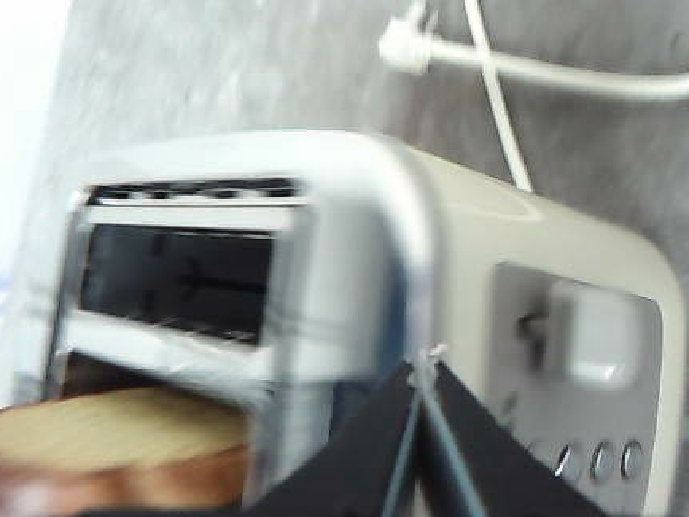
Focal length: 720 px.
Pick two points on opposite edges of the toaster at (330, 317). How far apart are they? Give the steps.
Physical size ~ 27.0 cm
Edges: (56, 308), (684, 330)
Size in the image = sqrt((684 - 56)**2 + (330 - 308)**2) = 628 px
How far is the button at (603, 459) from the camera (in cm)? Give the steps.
Physical size ~ 1.4 cm
Edges: (603, 441), (603, 481)
Size in the image = 481 - 441 = 40 px
Distance from the camera = focal length * physical size / size in the image = 720 * 1.4 / 40 = 25.2 cm
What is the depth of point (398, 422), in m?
0.10
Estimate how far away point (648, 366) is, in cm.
26.3
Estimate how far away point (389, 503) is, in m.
0.08
